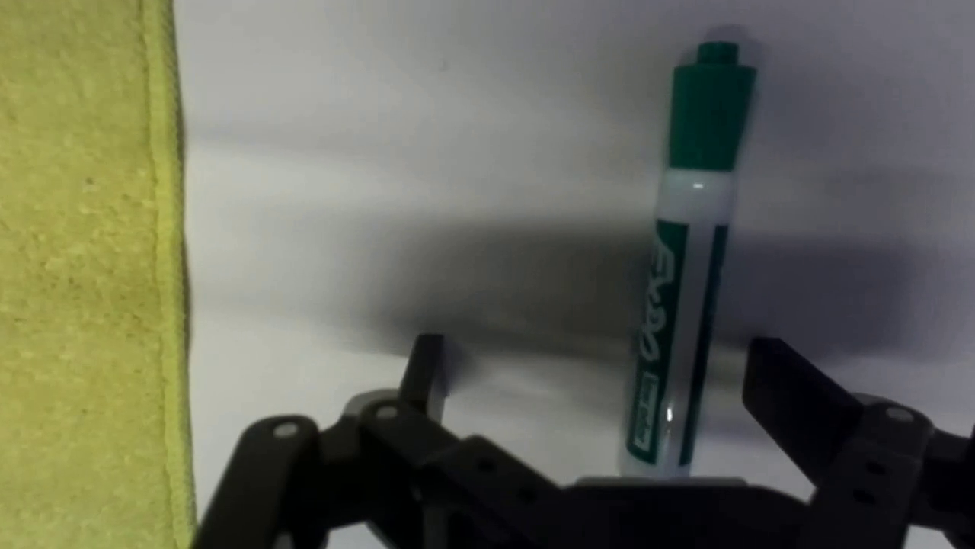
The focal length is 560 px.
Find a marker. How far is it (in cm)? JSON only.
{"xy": [681, 305], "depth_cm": 13.7}
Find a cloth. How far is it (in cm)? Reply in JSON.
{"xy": [83, 266], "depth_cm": 15.0}
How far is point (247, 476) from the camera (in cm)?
9.4
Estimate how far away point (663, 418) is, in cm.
14.5
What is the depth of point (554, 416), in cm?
16.4
